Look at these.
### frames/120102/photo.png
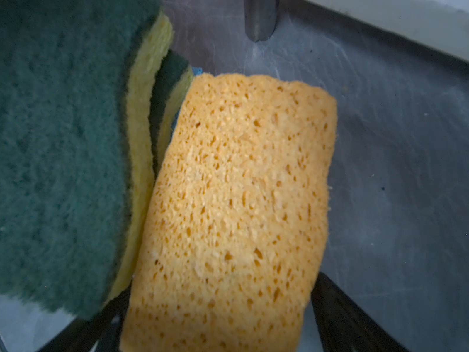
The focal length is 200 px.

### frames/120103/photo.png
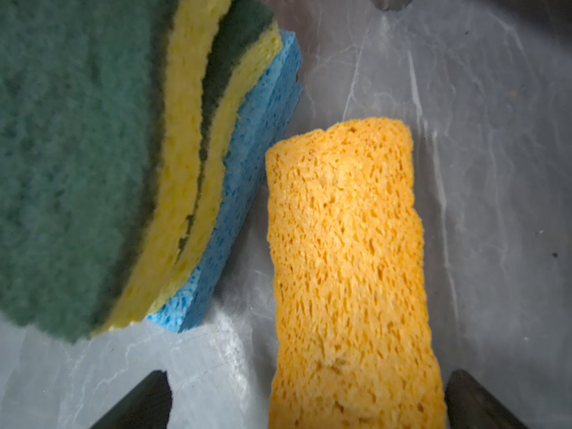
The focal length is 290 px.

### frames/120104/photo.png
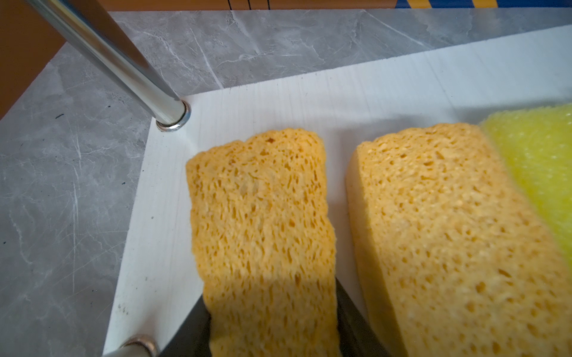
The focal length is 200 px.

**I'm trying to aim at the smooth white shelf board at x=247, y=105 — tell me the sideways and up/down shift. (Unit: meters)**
0.024 m to the left and 0.060 m up

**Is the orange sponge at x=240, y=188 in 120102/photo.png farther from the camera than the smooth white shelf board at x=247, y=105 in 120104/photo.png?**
nope

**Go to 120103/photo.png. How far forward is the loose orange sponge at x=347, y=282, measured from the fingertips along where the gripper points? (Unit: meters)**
0.016 m

